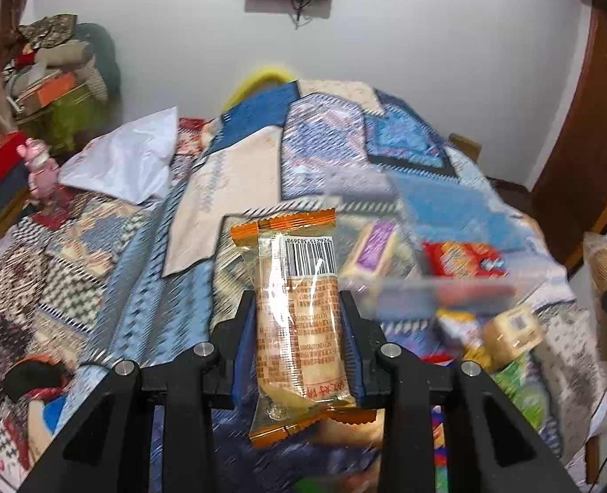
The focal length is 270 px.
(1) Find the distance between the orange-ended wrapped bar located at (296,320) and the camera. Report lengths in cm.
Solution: 9.8
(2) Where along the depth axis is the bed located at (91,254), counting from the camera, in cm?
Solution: 44.4
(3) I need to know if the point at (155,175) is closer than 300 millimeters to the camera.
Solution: no
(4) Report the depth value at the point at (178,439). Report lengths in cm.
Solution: 4.4
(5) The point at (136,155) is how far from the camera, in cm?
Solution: 66.0
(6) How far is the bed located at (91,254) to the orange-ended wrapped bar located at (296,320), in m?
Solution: 0.561
